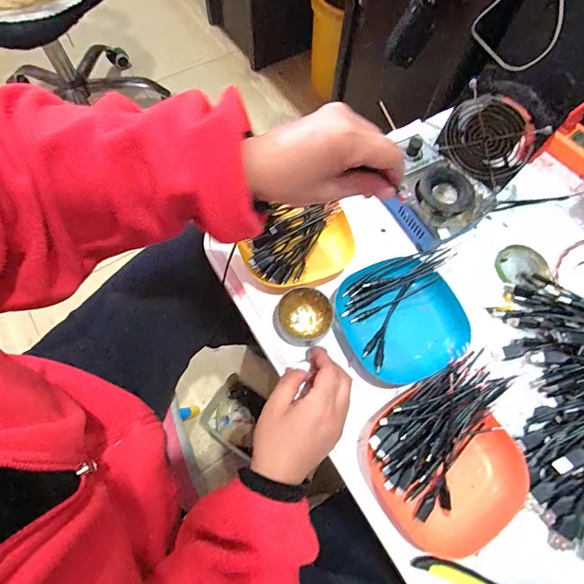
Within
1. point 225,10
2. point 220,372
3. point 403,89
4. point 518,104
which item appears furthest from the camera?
point 225,10

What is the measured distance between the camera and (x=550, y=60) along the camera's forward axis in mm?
544

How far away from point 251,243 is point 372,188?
0.19 m

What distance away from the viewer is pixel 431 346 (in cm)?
42.6

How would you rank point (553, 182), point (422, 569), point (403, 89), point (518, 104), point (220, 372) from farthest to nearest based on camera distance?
point (220, 372), point (403, 89), point (553, 182), point (518, 104), point (422, 569)

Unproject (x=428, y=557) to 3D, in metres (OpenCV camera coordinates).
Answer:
(0.126, 0.246, 0.346)

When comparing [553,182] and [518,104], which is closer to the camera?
[518,104]

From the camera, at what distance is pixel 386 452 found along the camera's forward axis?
1.193 ft

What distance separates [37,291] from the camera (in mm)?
328

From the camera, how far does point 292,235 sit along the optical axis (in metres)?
0.47

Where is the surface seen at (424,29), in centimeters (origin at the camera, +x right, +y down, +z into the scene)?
(24.0, -47.5, 67.8)

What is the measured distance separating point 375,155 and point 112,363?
0.44m

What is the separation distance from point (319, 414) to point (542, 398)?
26.7 centimetres

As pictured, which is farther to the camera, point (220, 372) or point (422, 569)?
point (220, 372)

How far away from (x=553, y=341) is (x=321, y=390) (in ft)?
0.94

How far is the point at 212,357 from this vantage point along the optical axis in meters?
0.91

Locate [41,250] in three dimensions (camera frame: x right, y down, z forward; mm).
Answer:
(-211, -35, 316)

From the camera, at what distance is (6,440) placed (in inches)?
9.16

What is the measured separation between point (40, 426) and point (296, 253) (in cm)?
30.7

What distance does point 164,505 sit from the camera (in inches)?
15.12

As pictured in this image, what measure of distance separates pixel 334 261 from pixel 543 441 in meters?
0.29

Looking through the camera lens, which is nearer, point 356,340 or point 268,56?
point 356,340

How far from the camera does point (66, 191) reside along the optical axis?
0.30m
